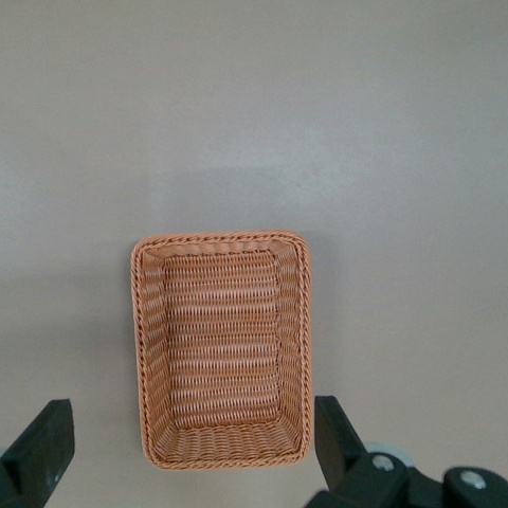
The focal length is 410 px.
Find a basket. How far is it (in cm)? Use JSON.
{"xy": [222, 298], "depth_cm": 62.2}
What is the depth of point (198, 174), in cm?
60.4
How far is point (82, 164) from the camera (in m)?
0.60
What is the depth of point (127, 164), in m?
0.60
